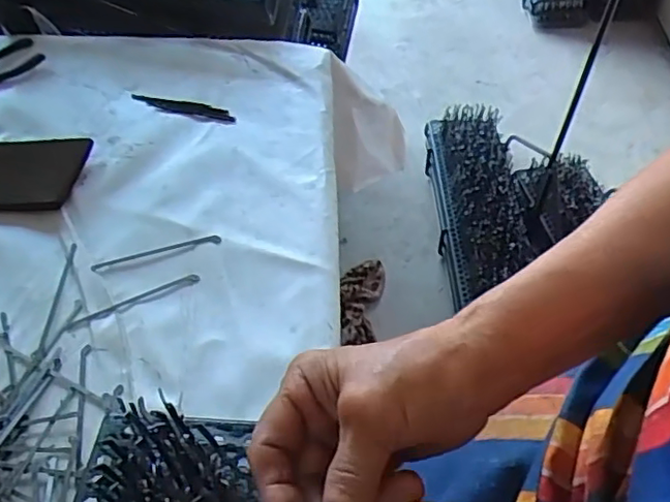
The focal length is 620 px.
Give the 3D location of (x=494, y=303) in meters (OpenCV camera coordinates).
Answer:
(0.076, 0.025, 0.296)

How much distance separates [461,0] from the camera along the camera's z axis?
183.5 cm

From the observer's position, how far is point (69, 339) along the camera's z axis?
0.496 meters

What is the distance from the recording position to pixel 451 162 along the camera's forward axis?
121.0 cm

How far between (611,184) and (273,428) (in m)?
1.345

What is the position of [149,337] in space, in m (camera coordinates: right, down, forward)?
(-0.147, 0.068, 0.494)

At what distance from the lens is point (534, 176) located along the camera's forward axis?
3.982 ft

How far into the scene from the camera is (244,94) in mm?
673

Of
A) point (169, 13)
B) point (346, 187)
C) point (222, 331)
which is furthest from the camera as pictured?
point (346, 187)

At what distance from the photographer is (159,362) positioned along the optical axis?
1.572ft

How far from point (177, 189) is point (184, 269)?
0.092 m

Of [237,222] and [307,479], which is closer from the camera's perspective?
[307,479]

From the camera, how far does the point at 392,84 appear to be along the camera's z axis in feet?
5.193

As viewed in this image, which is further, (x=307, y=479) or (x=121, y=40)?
(x=121, y=40)

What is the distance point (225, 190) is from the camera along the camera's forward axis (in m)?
0.586

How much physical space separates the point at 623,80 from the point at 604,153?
0.612 feet

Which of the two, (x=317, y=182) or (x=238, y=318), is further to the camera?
(x=317, y=182)

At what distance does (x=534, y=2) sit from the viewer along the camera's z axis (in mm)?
1688

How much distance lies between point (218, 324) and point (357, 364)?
23.4 cm

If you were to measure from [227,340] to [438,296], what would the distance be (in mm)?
730

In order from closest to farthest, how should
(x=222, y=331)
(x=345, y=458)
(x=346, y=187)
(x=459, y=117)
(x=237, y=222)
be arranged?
(x=345, y=458)
(x=222, y=331)
(x=237, y=222)
(x=346, y=187)
(x=459, y=117)

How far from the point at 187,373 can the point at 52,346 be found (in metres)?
0.115

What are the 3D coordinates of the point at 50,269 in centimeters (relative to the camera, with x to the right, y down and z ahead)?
(-24.6, 1.6, 53.8)
